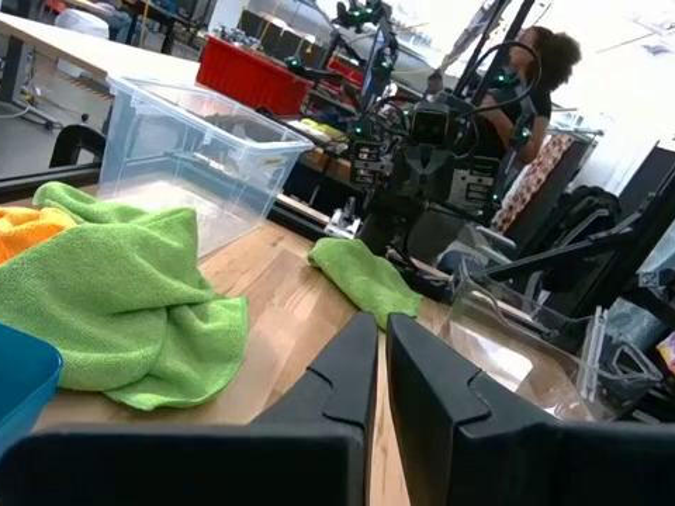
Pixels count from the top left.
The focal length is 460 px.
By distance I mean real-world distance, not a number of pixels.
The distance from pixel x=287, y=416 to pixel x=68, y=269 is 30.1 centimeters.
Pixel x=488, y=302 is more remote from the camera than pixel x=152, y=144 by 27.8 centimeters.
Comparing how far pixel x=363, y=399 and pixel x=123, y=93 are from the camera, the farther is pixel x=123, y=93.
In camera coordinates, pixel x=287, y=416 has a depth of 6.1 centimeters.
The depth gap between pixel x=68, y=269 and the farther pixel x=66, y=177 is 23.1 centimeters.
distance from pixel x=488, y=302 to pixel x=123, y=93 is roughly 61.8 centimeters
